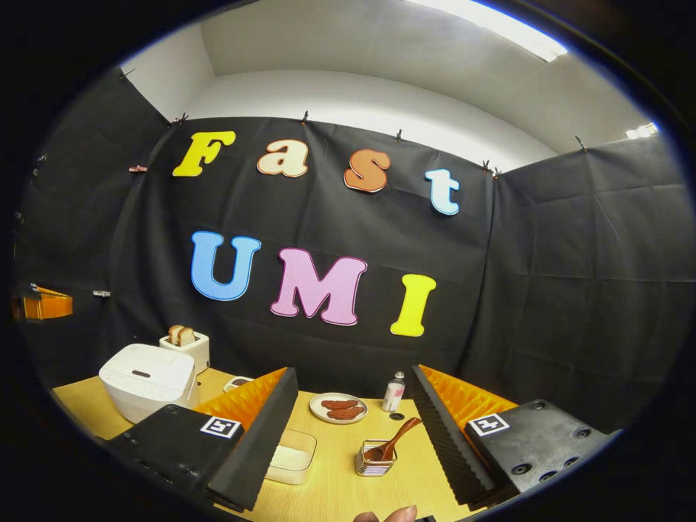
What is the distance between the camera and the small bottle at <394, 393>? Roughly 65.8 centimetres from the viewpoint.
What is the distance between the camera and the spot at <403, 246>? Roughly 102.7 centimetres from the viewpoint.
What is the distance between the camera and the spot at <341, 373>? Roughly 88.8 centimetres from the viewpoint.
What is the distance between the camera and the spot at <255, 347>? Roughly 87.0 centimetres from the viewpoint.
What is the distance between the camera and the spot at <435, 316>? Roughly 99.3 centimetres from the viewpoint.
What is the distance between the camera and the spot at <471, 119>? Roughly 148.7 centimetres from the viewpoint.
